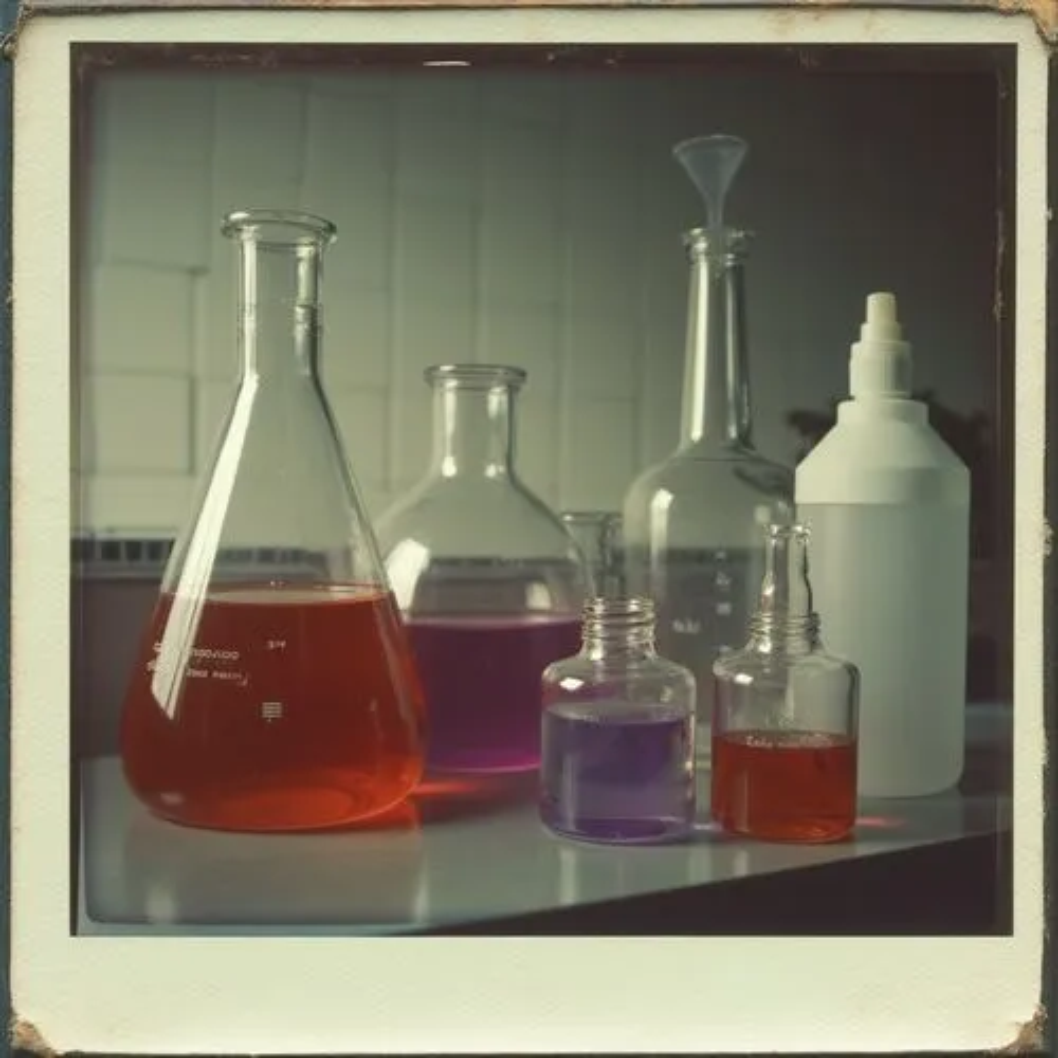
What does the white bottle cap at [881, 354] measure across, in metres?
roughly 0.022 m
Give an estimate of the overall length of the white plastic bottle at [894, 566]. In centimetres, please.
roughly 18.5 cm
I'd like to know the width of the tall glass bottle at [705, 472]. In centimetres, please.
roughly 6.2 cm
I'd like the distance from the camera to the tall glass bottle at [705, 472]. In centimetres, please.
roughly 100.4 cm
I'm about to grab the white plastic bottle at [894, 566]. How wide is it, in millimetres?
roughly 57 mm
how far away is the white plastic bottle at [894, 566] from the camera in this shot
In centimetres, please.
roughly 93.8 cm
